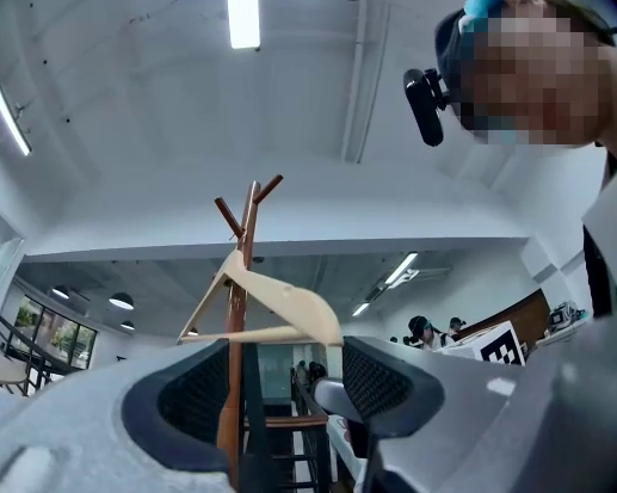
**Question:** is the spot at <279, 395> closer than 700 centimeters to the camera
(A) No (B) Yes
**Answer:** B

